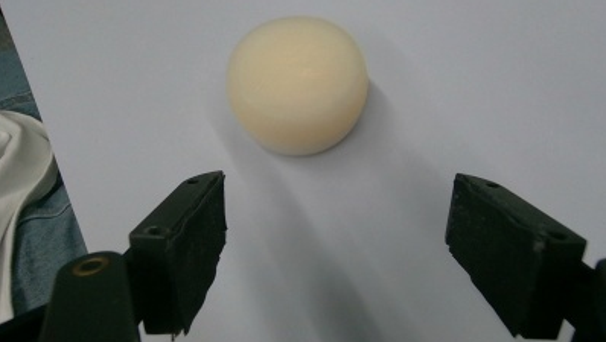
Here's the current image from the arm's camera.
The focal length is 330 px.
Between the spot at column 326, row 247 and the spot at column 64, row 292, the greater distance from the camera belongs to the spot at column 326, row 247.
Relative to the camera, the spot at column 492, row 289 sits at a depth of 0.08 metres.
The distance from the camera to the spot at column 262, row 107 comes out to 0.14 metres.
The spot at column 255, row 202 has a depth from the camera of 0.16 metres.
Of the spot at column 600, row 332 and the spot at column 413, row 212, the camera is closer to the spot at column 600, row 332.
The real-world distance between the spot at column 64, row 292 and the spot at column 492, row 289 is approximately 0.09 metres.
